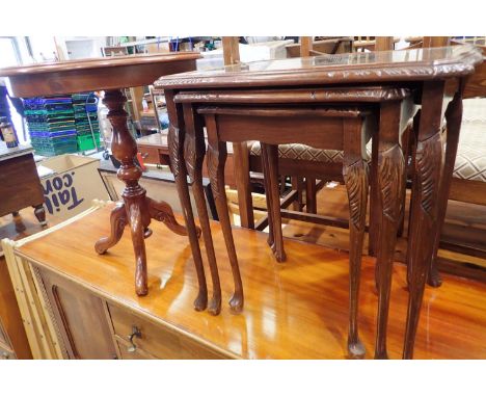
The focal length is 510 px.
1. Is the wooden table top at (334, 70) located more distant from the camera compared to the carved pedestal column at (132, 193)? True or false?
false
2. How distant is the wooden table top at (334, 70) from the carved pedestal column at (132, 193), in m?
~0.698 m
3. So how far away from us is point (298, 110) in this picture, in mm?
~823 mm
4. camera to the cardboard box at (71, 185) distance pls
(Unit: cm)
~228.5 cm
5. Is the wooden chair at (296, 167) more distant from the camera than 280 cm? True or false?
false
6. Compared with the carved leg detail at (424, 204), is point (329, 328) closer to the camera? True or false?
false
